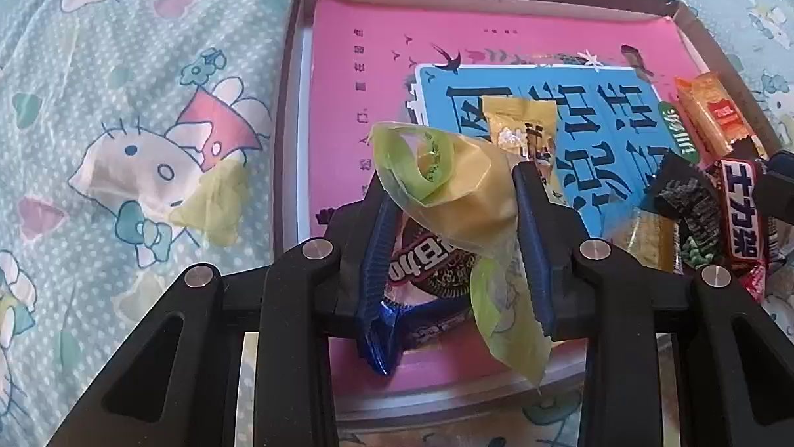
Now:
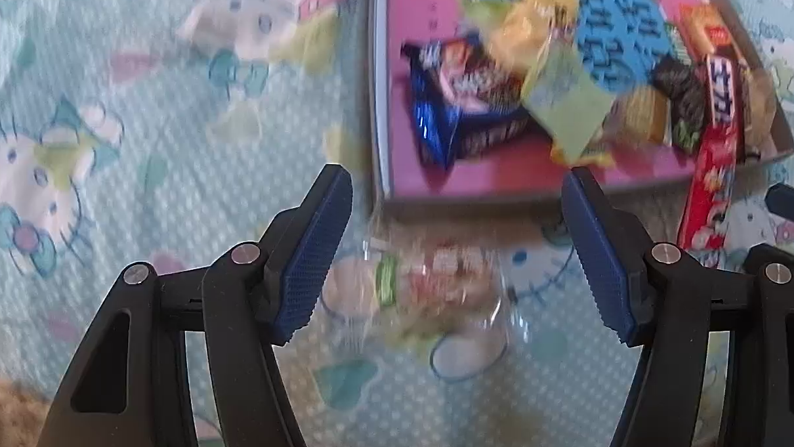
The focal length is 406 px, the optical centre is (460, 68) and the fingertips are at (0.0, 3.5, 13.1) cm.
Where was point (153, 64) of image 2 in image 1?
[59, 214]
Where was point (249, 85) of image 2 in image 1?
[156, 249]
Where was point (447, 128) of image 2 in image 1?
[384, 329]
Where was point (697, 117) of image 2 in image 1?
[710, 233]
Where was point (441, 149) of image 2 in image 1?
[381, 356]
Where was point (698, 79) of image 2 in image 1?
[710, 186]
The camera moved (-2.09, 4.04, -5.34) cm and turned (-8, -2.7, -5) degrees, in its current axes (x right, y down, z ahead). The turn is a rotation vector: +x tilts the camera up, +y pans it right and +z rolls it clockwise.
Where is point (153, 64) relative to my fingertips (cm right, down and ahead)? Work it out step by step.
Match in image 1: (59, 214)
Lens distortion: too large to triangulate
Depth: about 17.9 cm
Right of the camera: about -17.1 cm
Down from the camera: about -0.2 cm
From the fingertips = (right, down, depth) - fingertips = (-17.1, -0.2, 17.9) - (0.0, 3.5, 13.1) = (-17.1, -3.7, 4.8) cm
Is that point where the fingertips would close? no
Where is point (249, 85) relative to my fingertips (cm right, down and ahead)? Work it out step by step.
Match in image 1: (156, 249)
Lens distortion: too large to triangulate
Depth: about 19.1 cm
Right of the camera: about -11.0 cm
Down from the camera: about 0.9 cm
From the fingertips = (right, down, depth) - fingertips = (-11.0, 0.9, 19.1) - (0.0, 3.5, 13.1) = (-11.0, -2.6, 6.0) cm
Is that point where the fingertips would close? no
